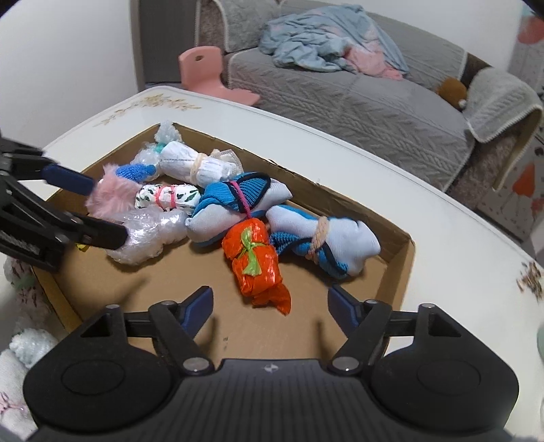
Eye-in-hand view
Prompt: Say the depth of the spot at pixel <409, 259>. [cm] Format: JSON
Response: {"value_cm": 18.2}

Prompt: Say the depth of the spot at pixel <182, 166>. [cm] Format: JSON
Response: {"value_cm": 25.1}

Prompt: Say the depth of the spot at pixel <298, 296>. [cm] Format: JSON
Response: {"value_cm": 20.6}

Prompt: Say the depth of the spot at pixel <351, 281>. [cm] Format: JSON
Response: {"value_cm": 21.9}

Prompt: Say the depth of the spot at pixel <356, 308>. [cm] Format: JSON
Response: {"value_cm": 9.8}

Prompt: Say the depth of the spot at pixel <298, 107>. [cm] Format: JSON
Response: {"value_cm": 101.2}

